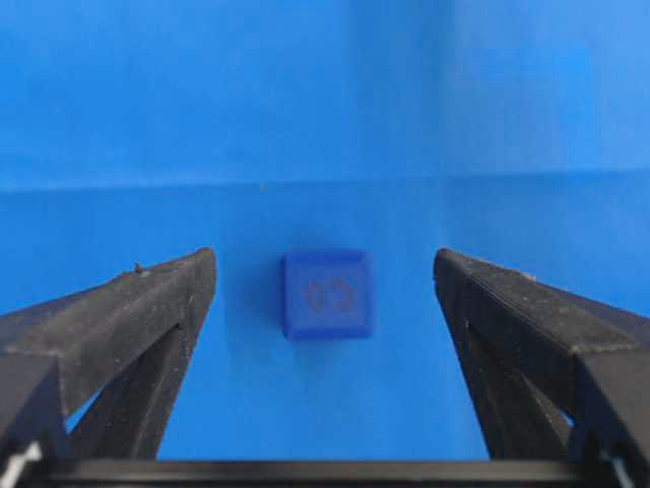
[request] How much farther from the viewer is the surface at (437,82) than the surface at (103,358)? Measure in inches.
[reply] about 9.0 inches
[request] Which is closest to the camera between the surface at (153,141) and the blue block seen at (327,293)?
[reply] the blue block seen at (327,293)
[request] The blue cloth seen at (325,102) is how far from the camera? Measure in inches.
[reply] about 12.9 inches
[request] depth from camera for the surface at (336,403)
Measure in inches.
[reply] about 12.7 inches
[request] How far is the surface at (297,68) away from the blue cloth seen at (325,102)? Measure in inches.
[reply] about 0.9 inches
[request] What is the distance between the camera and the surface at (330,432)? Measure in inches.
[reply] about 12.6 inches
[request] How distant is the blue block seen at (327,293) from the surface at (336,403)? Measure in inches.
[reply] about 2.8 inches
